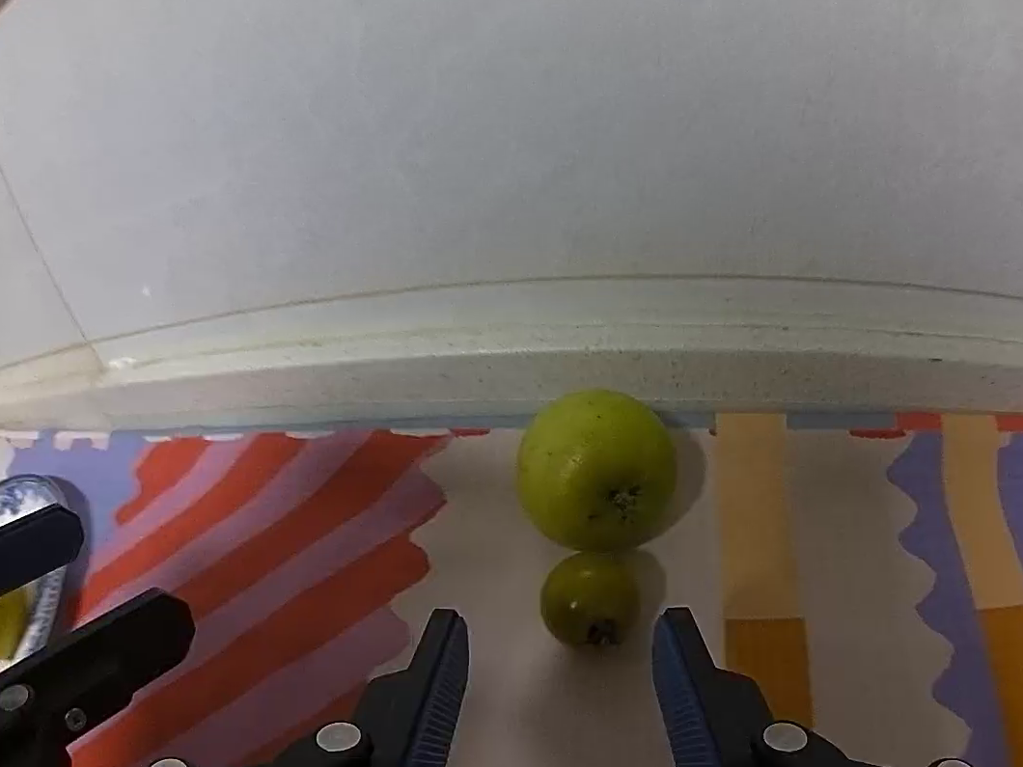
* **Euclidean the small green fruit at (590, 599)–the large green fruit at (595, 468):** 36 mm
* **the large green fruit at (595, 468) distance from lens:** 166 mm
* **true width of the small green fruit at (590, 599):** 28 mm
